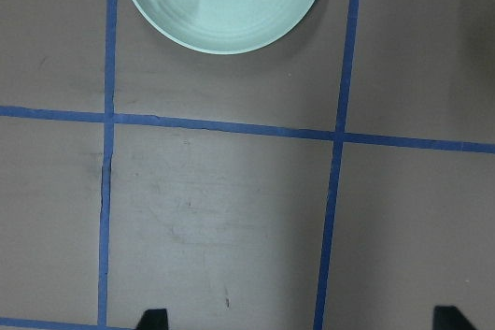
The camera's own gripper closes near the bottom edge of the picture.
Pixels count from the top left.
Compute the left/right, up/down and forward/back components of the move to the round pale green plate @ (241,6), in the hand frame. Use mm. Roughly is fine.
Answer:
35 millimetres left, 184 millimetres up, 293 millimetres forward.
